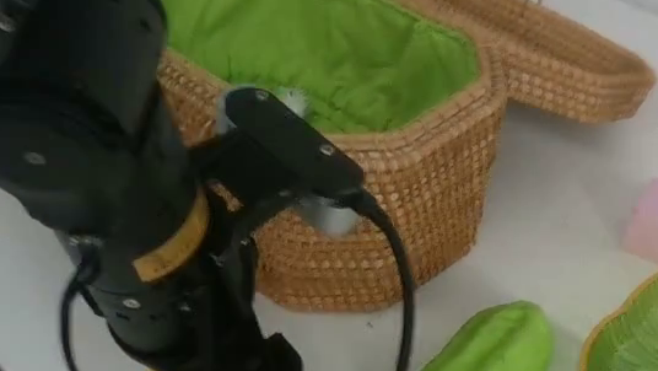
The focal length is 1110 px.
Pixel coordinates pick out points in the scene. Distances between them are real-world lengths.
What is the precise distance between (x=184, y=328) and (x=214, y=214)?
47mm

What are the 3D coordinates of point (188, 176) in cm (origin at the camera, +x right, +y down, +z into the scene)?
(-5.2, -0.4, 41.5)

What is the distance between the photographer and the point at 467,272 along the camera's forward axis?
719mm

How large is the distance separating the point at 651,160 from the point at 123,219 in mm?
522

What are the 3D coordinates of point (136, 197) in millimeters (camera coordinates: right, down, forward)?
(-66, 4, 379)

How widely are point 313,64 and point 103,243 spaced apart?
414 millimetres

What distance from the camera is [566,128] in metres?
0.841

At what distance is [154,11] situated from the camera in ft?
1.273

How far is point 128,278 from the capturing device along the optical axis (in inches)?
15.96

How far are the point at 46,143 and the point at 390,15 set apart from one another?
40.9 cm

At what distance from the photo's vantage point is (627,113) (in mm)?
775

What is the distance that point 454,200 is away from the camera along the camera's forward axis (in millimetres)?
669

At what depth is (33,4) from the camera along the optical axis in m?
0.351

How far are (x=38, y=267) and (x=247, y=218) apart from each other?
0.299 meters

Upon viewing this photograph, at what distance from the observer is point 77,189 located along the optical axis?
35.4 centimetres

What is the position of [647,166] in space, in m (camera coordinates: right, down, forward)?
(0.215, -0.011, 0.809)

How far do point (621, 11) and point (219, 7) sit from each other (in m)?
0.366

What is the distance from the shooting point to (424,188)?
63.1 cm
